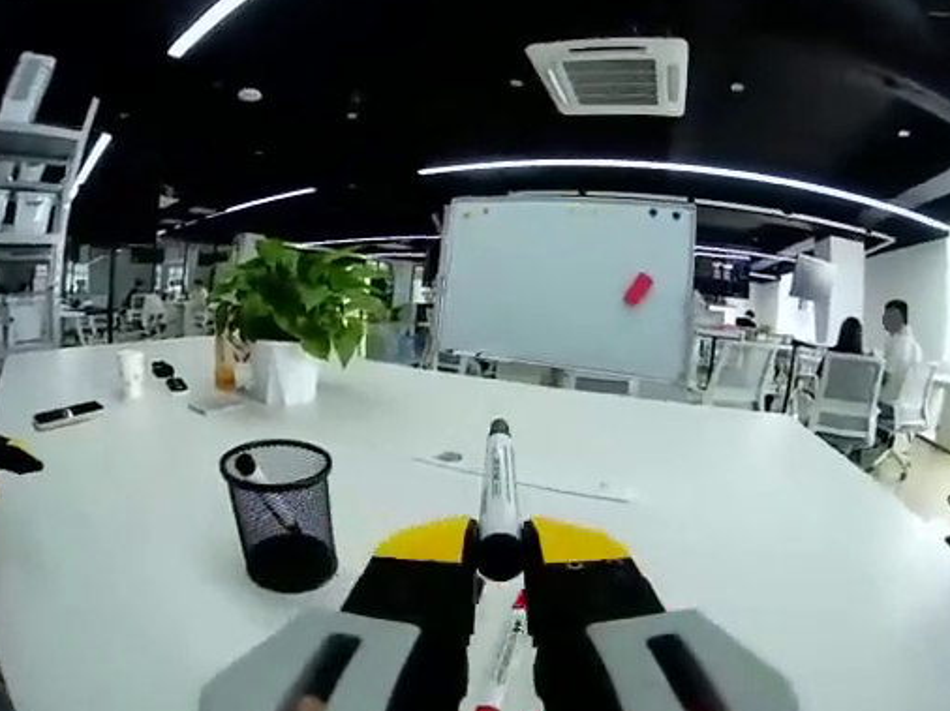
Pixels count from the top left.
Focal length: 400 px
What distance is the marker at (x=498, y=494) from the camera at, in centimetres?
13.0

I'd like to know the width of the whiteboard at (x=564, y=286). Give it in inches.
23.7

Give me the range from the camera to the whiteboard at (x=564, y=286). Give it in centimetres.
131.2

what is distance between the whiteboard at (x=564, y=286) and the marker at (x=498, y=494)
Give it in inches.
48.7

